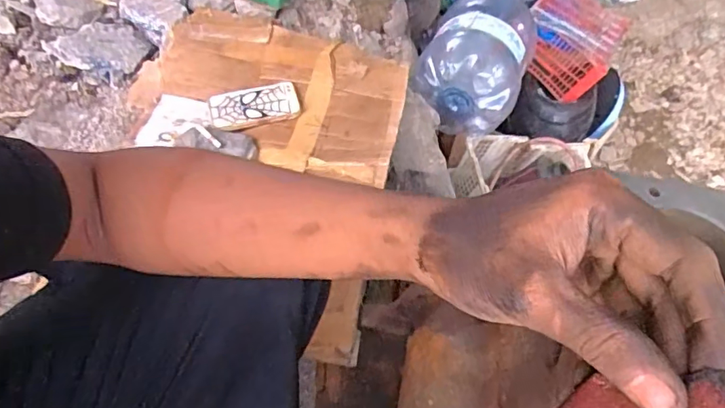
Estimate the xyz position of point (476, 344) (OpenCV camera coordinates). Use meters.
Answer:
(0.115, 0.142, 0.507)

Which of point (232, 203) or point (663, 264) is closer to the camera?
point (663, 264)

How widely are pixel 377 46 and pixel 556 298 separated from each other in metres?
1.13

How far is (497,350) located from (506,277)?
31.6cm

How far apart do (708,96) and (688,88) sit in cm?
8.0

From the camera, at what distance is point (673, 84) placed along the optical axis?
80.89 inches

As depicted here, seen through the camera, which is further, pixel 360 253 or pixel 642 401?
pixel 360 253

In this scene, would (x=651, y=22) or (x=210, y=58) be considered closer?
(x=210, y=58)

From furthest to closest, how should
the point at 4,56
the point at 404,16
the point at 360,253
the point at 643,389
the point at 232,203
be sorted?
1. the point at 404,16
2. the point at 4,56
3. the point at 232,203
4. the point at 360,253
5. the point at 643,389

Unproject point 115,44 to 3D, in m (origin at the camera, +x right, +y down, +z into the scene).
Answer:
(-0.461, -0.297, 0.963)

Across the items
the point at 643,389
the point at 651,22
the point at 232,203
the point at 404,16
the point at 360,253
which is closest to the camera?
the point at 643,389

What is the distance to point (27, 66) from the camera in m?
0.90

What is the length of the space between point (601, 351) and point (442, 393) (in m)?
0.35

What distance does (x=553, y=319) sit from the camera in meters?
0.19

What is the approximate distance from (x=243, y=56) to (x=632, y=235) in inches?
34.40

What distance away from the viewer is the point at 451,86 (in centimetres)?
108.8

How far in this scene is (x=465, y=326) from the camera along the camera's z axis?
52.6cm

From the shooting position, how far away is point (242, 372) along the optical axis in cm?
40.3

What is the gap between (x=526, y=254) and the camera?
0.20m

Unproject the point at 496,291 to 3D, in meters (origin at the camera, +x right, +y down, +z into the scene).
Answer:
(0.053, 0.035, 0.199)

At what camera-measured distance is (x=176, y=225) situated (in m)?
0.30

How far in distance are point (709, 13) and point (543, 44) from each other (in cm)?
152.4

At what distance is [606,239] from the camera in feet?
0.65
